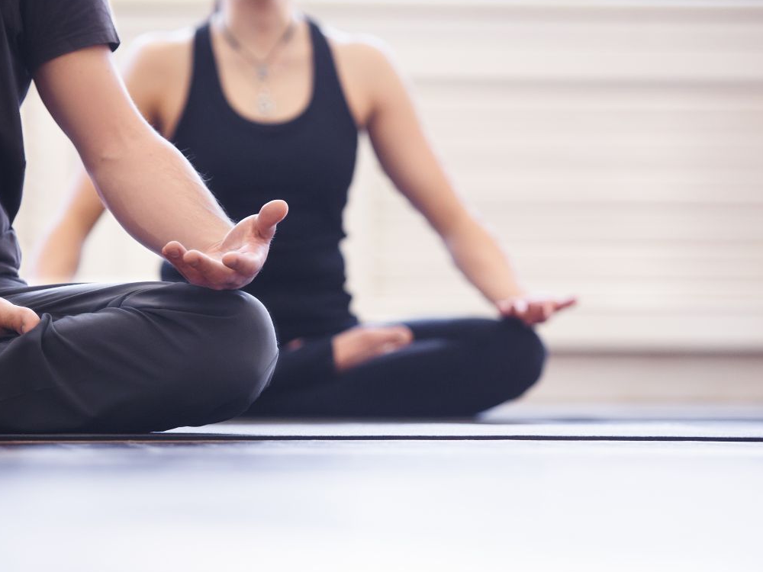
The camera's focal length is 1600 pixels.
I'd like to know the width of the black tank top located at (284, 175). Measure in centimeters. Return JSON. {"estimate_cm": 33.3}
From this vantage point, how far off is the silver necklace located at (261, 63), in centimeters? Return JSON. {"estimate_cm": 255.1}
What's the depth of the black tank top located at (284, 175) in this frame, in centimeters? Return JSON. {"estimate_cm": 243.4}
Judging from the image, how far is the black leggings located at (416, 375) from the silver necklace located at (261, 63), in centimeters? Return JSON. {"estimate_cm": 56.8}
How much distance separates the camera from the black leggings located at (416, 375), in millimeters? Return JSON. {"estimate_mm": 2400}
